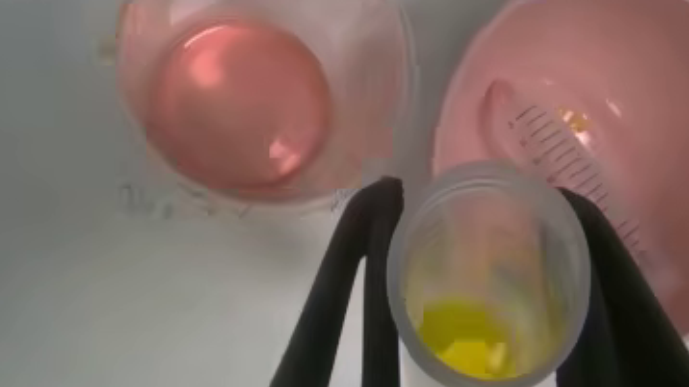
* **estimated 3D distance, point (655, 8) to point (210, 145) (centimeters):** 18.7
* **estimated depth of point (51, 268) (centimeters):** 25.6
* **point (210, 145) camera depth (centimeters):** 26.5
* **point (655, 8) depth (centimeters):** 23.9
* **depth of point (278, 312) (centimeters):** 27.3
* **distance from point (51, 268) to point (141, 220) (centimeters):** 3.8
* **measured depth of point (561, 81) (centimeters):** 27.9
* **point (141, 220) range from camera (centimeters):** 26.2
